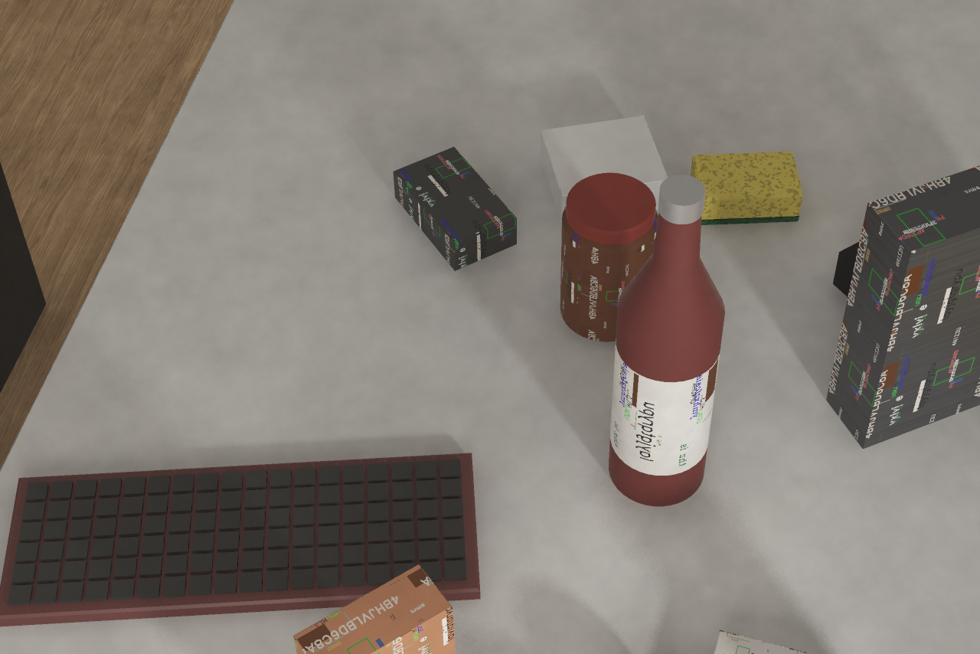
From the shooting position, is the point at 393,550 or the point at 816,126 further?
the point at 816,126

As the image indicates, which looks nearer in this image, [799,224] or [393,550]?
[393,550]

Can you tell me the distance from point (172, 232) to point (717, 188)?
0.50m

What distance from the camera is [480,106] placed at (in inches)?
62.84

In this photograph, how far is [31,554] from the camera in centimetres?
123.1

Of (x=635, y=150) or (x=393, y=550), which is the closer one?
(x=393, y=550)

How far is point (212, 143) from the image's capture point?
1.57m

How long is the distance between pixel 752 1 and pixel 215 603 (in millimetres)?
878

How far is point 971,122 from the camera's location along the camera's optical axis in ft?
5.14

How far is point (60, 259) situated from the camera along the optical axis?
280.0 cm

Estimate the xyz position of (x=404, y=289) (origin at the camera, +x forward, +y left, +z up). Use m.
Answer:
(1.432, 0.075, 0.033)

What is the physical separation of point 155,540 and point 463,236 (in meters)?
0.38

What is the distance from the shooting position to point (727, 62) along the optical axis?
5.364ft

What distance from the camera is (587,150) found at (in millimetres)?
1496

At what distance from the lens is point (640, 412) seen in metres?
1.19

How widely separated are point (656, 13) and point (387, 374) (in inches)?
21.76

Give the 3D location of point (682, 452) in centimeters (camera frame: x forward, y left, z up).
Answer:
(122.3, -14.5, -9.4)
